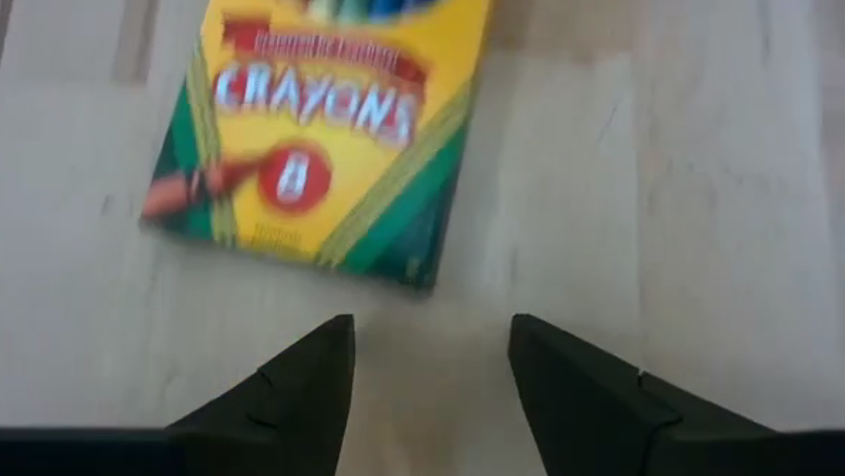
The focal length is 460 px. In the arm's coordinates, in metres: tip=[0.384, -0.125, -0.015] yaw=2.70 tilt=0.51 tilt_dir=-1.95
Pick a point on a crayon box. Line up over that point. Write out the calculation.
Crayon box: at (307, 169)
Where the gripper would land: (436, 329)
Error right in the image ≈ -0.030 m
Error up in the image ≈ 0.037 m
Image right, in the arm's axes = (cos(yaw), sin(yaw)) = (cos(2.70), sin(2.70)) = (-0.904, 0.427)
Image up, in the arm's axes = (-sin(yaw), cos(yaw)) = (-0.427, -0.904)
Move = error right × image right + error up × image up = -0.030 × (-0.904, 0.427) + 0.037 × (-0.427, -0.904) = (0.011, -0.046) m
Goal = tip + move = (0.384, -0.125) + (0.011, -0.046) = (0.395, -0.171) m
Length of the move = √(0.011² + (-0.046)²) = 0.047 m
Lined up already (within 0.02 m)? 0.047 ≥ 0.02, so no
